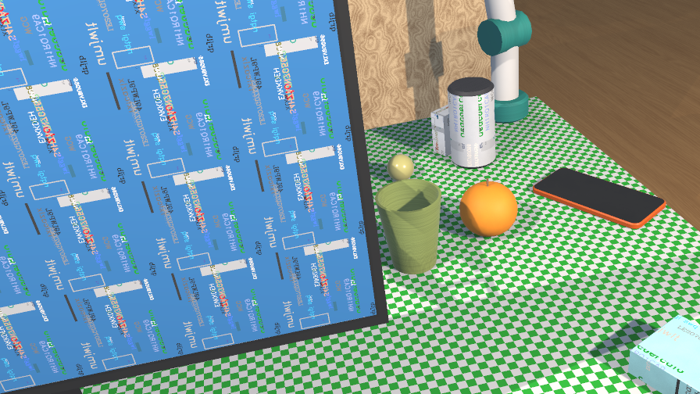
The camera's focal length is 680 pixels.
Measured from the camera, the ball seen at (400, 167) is 975mm away.
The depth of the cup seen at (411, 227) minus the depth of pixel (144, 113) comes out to 335mm.
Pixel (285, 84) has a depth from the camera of 429mm.
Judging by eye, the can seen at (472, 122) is 962mm from the camera.
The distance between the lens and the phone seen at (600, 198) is 878mm.
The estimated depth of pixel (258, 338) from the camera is 523mm.
